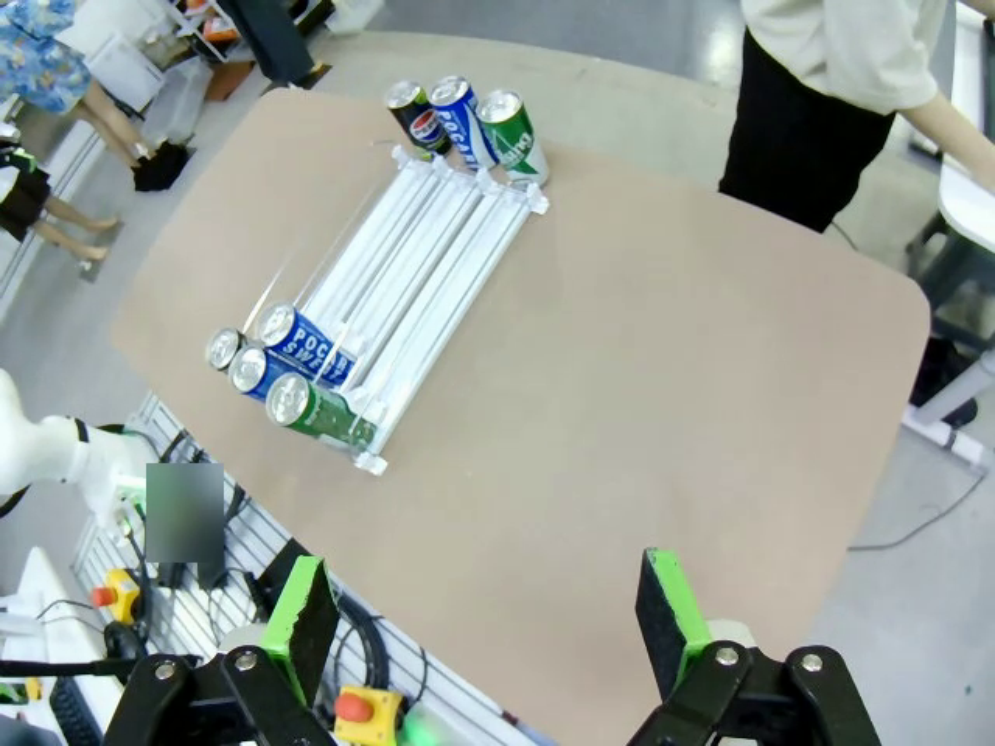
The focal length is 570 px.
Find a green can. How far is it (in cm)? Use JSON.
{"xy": [302, 407], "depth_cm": 50.9}
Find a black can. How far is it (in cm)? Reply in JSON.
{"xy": [406, 100], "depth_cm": 64.2}
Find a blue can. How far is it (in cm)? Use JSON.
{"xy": [254, 369], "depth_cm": 54.1}
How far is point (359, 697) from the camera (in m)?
0.627
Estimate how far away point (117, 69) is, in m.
2.743
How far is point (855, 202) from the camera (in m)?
1.430
